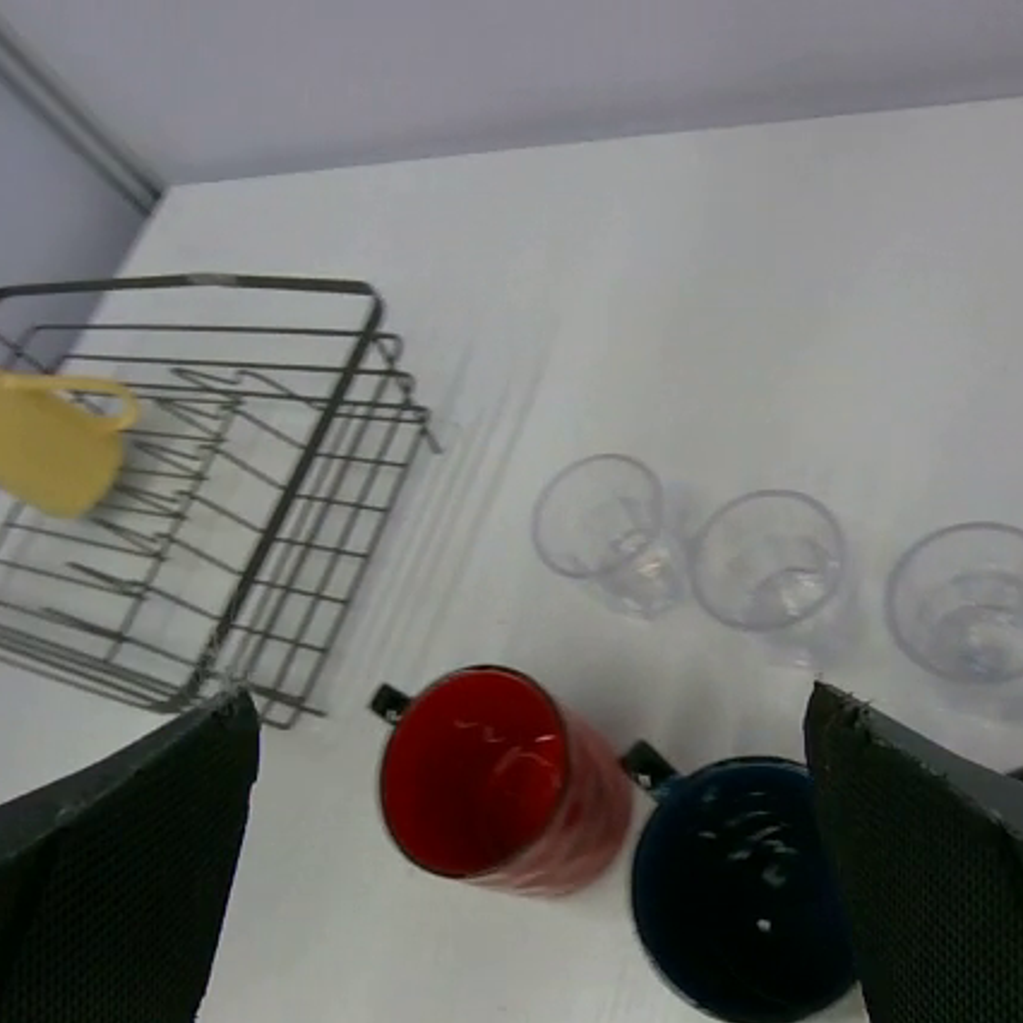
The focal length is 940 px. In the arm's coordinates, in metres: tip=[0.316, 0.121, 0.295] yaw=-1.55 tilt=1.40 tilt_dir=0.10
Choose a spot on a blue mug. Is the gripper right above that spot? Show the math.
Blue mug: pixel (733, 894)
Going straight down, the gripper lands at: (819, 939)
Error right in the picture ≈ -0.029 m
Error up in the picture ≈ 0.017 m
Picture right, in the arm's axes = (cos(yaw), sin(yaw)) = (cos(-1.55), sin(-1.55)) = (0.021, -1.000)
Picture up, in the arm's axes = (-sin(yaw), cos(yaw)) = (1.000, 0.021)
Move = error right × picture right + error up × picture up = -0.029 × (0.021, -1.000) + 0.017 × (1.000, 0.021) = (0.016, 0.029) m
Goal = tip + move = (0.316, 0.121) + (0.016, 0.029) = (0.332, 0.150) m
Distance to move = √(0.016² + 0.029²) = 0.033 m
Lined up (within 0.02 m)? 0.033 ≥ 0.02, so no
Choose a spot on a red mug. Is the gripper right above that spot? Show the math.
Red mug: pixel (505, 793)
Going straight down, the gripper lands at: (819, 939)
Error right in the picture ≈ -0.139 m
Error up in the picture ≈ 0.078 m
Picture right, in the arm's axes = (cos(yaw), sin(yaw)) = (cos(-1.55), sin(-1.55)) = (0.021, -1.000)
Picture up, in the arm's axes = (-sin(yaw), cos(yaw)) = (1.000, 0.021)
Move = error right × picture right + error up × picture up = -0.139 × (0.021, -1.000) + 0.078 × (1.000, 0.021) = (0.075, 0.141) m
Goal = tip + move = (0.316, 0.121) + (0.075, 0.141) = (0.391, 0.262) m
Distance to move = √(0.075² + 0.141²) = 0.160 m
Lined up (within 0.02 m)? 0.160 ≥ 0.02, so no
